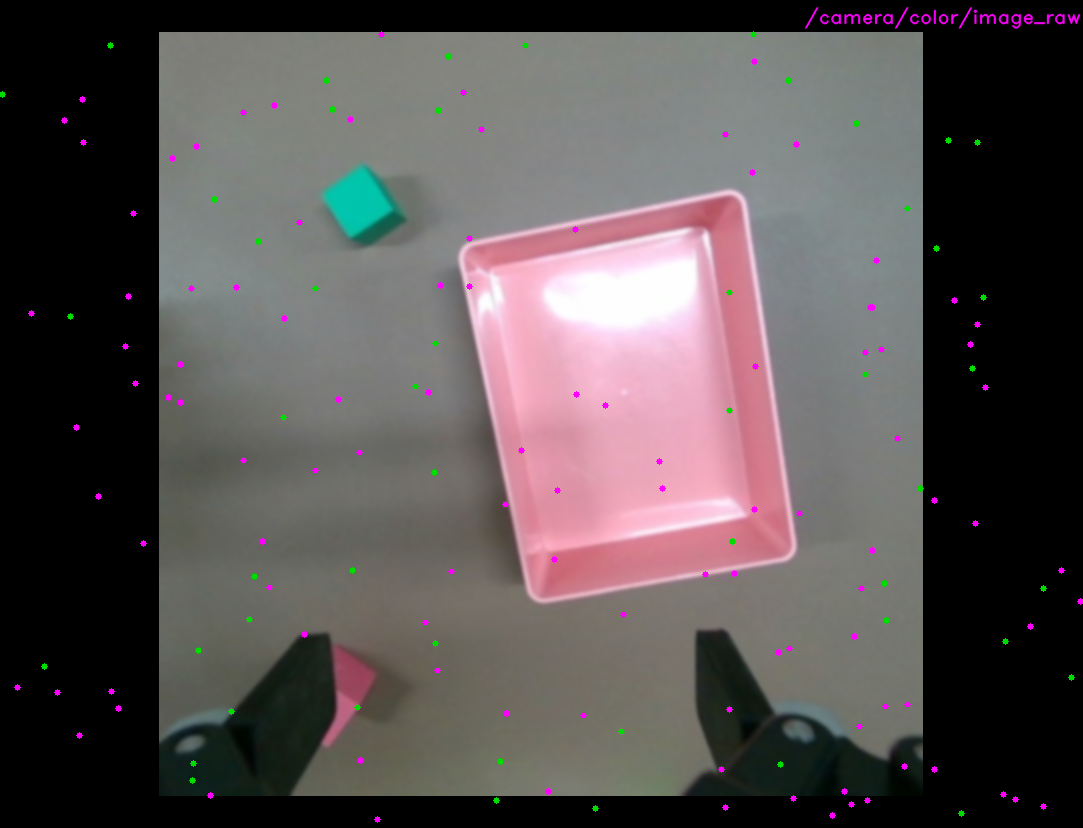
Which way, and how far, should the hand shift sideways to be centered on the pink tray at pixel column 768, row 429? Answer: 203 millimetres right
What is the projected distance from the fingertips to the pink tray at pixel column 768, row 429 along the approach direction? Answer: 386 millimetres
